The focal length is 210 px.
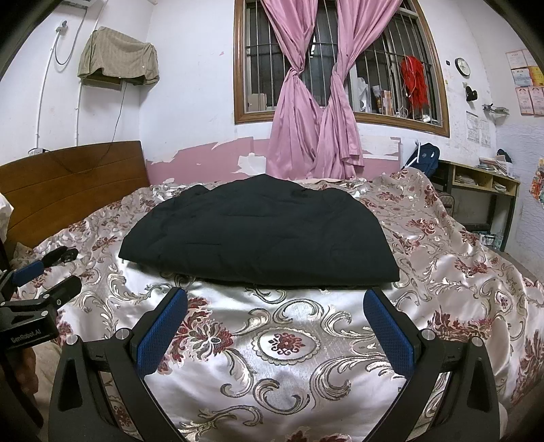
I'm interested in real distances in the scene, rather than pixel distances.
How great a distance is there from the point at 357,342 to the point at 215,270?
0.773ft

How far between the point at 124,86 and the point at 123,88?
0.021m

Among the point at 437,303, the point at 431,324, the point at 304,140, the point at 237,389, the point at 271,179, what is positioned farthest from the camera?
the point at 304,140

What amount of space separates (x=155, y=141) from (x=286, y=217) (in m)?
1.681

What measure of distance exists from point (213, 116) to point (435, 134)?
178.6cm

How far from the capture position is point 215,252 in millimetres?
318

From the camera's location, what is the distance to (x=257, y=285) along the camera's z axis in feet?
1.148

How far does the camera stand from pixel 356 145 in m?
1.263

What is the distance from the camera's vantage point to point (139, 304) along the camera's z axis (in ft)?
1.121

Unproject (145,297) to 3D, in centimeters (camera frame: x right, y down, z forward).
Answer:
(-26.6, 14.2, 36.0)

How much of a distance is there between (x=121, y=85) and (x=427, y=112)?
8.284ft

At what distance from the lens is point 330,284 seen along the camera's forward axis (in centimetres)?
30.3

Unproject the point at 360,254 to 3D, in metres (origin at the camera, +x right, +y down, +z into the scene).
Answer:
(0.131, 0.038, 0.293)

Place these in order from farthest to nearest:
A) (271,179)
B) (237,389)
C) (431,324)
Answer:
(271,179) > (431,324) > (237,389)

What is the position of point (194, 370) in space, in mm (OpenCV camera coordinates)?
(-100, 180, 209)

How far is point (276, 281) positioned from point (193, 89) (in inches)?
65.40

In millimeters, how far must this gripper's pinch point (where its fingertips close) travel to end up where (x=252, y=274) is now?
190

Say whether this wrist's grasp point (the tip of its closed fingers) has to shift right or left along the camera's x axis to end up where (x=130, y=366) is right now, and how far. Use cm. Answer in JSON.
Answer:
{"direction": "left", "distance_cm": 4.6}

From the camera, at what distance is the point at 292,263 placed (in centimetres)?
30.0

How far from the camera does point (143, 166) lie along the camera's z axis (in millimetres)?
1475

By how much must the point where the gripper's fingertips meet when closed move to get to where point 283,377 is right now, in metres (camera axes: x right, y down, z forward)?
(0.010, 0.131, 0.065)

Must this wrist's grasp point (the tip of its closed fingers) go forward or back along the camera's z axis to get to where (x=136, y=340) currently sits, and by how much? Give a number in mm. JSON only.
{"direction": "back", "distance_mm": 73}

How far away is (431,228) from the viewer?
660 mm

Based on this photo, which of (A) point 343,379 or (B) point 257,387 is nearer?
(A) point 343,379

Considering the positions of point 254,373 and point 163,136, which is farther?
point 163,136

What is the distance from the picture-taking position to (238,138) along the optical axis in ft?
4.660

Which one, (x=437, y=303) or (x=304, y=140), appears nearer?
(x=437, y=303)
